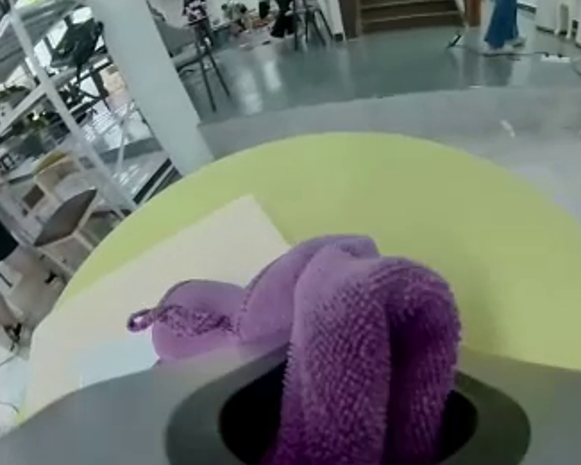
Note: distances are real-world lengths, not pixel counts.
The straight-line distance between the point at x=295, y=25 and the point at x=165, y=59 is 1.76 metres.
Measured point to point, the point at x=505, y=115 and the point at x=392, y=194 are 1.49 metres apart.
The point at x=438, y=136 and the point at x=476, y=222 sit about 1.43 metres from each other.
In camera coordinates, the point at x=295, y=25 has a depth of 2.46 metres.
The depth of the point at x=165, y=59 is 1.46 metres.
In camera coordinates, the point at x=476, y=222 has a depth of 0.20 metres.
Checking the point at x=438, y=136 against the point at x=408, y=43, the one with less depth is the point at x=438, y=136.
